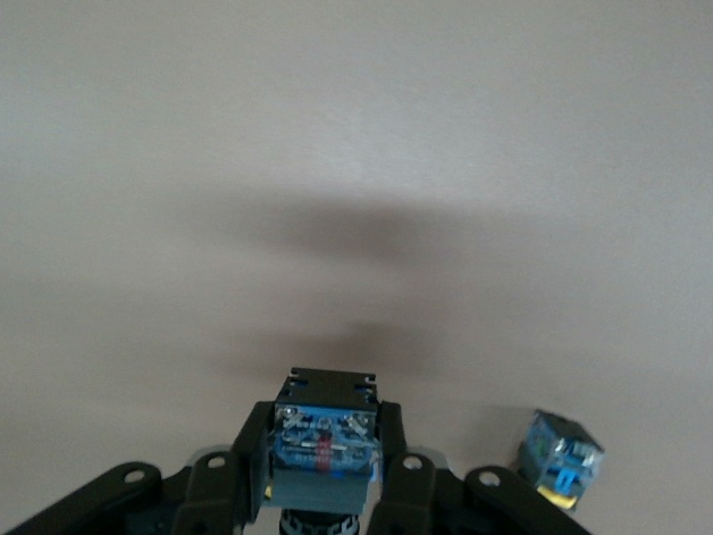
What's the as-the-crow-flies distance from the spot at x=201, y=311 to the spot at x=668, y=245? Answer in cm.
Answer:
28.5 centimeters
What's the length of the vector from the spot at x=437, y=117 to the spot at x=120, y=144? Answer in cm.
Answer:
18.7 centimeters
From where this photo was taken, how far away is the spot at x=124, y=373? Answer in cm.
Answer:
28.8 centimeters
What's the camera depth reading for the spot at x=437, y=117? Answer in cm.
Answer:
24.9 centimeters
